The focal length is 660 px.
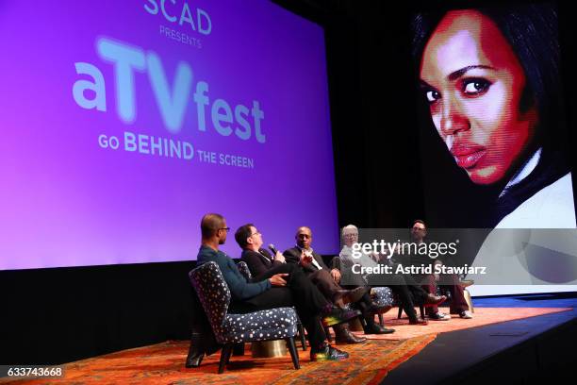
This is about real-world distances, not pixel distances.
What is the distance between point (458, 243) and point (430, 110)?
184cm

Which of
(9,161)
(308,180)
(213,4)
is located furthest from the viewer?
(308,180)

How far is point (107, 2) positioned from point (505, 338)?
12.9 feet

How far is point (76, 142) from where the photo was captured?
4797 mm

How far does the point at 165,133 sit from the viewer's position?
5.62m

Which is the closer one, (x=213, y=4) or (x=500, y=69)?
(x=213, y=4)

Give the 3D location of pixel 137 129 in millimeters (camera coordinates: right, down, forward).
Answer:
(-1223, -507, 5328)

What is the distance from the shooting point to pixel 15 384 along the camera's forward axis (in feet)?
12.7

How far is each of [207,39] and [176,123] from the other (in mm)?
1052

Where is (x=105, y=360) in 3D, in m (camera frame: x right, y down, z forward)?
(-1.30, 1.20, 4.69)

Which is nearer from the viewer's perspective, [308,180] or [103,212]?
[103,212]

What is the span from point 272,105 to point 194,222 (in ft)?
6.39

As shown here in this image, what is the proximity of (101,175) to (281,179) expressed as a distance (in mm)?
2506

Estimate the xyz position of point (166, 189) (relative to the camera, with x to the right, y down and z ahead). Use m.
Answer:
(-1.03, -0.03, 5.56)

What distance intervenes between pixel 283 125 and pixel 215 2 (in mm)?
1555

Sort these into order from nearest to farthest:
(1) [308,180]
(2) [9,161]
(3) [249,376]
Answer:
(3) [249,376] → (2) [9,161] → (1) [308,180]

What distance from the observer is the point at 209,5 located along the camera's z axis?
21.0ft

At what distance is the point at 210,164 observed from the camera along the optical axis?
6.09 metres

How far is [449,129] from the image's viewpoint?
8914mm

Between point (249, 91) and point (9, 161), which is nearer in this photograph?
point (9, 161)

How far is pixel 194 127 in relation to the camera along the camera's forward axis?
5.96m

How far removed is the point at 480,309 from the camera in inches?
291

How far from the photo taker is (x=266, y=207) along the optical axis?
6754mm
